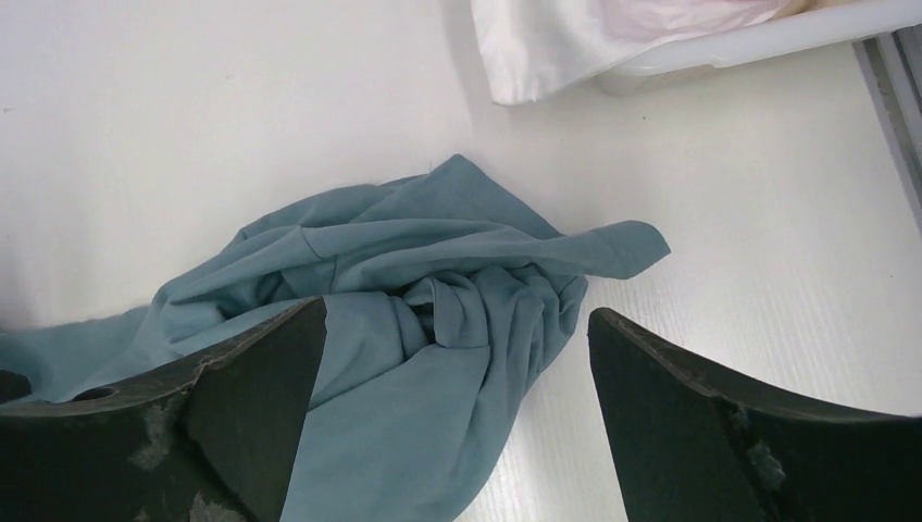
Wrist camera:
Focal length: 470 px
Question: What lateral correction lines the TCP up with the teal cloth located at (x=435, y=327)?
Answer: About 12 mm left, I think.

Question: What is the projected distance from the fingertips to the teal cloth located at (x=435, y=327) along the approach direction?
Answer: Roughly 50 mm ahead of the tips.

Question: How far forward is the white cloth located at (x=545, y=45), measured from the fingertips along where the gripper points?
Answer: The white cloth located at (x=545, y=45): 167 mm.

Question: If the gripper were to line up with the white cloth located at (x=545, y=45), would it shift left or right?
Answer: From what I can see, right.

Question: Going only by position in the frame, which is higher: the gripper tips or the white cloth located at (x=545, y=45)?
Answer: In the frame, the white cloth located at (x=545, y=45) appears higher than the gripper tips.

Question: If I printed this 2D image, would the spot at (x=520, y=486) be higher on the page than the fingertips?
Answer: No.

